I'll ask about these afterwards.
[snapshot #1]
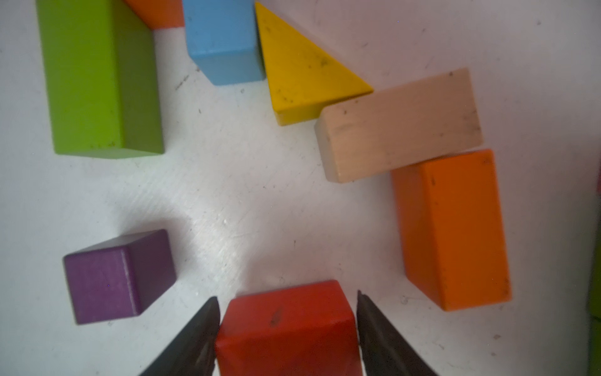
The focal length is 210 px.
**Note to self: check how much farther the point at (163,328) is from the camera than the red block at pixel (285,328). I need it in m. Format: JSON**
{"answer_m": 0.044}

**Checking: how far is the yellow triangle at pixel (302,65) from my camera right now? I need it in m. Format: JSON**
{"answer_m": 0.087}

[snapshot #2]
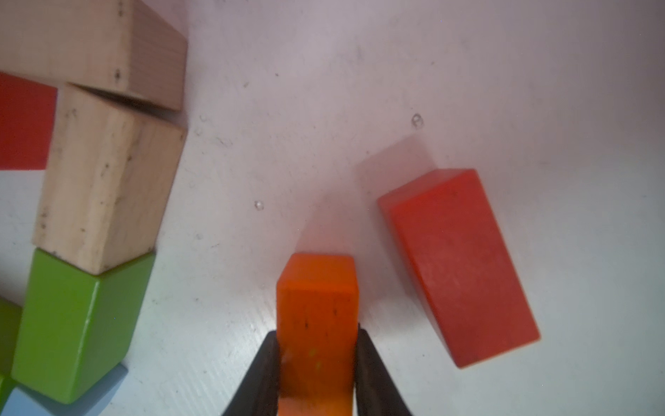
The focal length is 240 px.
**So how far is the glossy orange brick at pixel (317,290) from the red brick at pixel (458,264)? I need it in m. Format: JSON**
{"answer_m": 0.050}

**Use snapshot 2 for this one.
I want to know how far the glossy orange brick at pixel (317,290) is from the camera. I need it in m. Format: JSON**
{"answer_m": 0.080}

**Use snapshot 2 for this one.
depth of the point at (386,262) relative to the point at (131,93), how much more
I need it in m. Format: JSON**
{"answer_m": 0.033}

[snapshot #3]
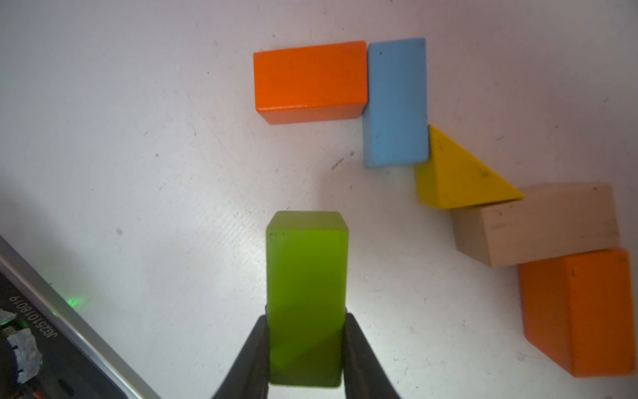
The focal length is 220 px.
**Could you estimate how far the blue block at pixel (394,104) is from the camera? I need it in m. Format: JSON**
{"answer_m": 0.116}

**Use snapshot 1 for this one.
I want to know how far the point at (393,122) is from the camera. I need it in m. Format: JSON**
{"answer_m": 0.088}

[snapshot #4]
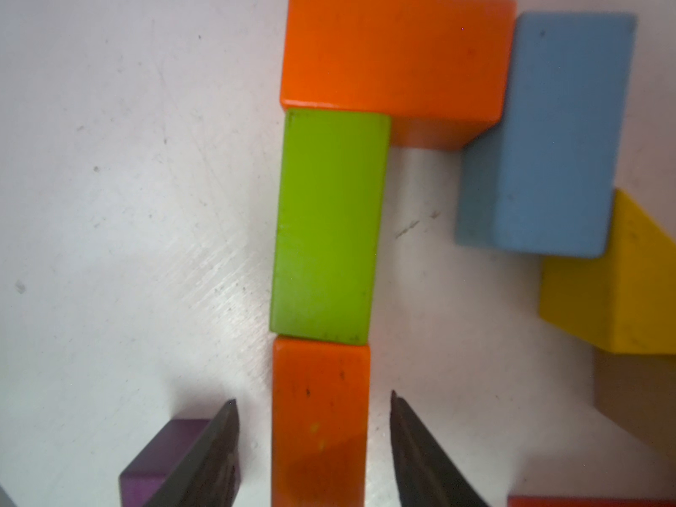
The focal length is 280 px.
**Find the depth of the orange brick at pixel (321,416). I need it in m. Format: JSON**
{"answer_m": 0.086}

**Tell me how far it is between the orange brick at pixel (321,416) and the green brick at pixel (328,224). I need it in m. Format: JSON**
{"answer_m": 0.054}

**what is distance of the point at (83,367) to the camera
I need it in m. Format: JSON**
{"answer_m": 0.118}

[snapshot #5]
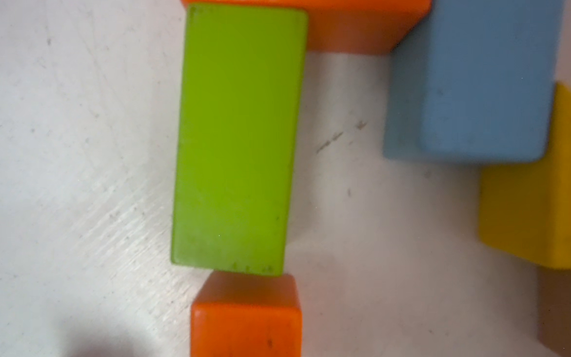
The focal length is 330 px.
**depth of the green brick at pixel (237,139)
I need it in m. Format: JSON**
{"answer_m": 0.084}

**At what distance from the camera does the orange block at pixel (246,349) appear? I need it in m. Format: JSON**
{"answer_m": 0.074}

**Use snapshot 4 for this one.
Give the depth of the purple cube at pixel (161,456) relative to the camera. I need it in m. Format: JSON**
{"answer_m": 0.098}

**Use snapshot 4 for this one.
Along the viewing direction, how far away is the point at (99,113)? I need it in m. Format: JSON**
{"answer_m": 0.108}

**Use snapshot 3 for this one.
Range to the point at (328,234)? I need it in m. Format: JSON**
{"answer_m": 0.076}

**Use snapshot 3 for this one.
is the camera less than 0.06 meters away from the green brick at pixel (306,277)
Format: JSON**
{"answer": false}

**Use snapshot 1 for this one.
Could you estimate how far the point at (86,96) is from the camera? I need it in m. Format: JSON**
{"answer_m": 0.089}

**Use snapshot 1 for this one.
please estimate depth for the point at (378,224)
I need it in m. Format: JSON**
{"answer_m": 0.119}

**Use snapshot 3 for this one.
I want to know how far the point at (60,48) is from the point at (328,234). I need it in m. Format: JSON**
{"answer_m": 0.235}

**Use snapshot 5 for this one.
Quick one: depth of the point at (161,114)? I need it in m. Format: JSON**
{"answer_m": 0.109}

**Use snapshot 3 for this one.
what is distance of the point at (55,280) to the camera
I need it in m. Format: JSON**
{"answer_m": 0.177}

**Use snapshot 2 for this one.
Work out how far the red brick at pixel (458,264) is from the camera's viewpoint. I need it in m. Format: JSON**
{"answer_m": 0.085}

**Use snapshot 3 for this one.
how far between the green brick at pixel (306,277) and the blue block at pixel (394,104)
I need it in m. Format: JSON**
{"answer_m": 0.092}

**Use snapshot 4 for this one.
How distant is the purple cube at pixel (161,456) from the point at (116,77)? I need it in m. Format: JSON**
{"answer_m": 0.136}

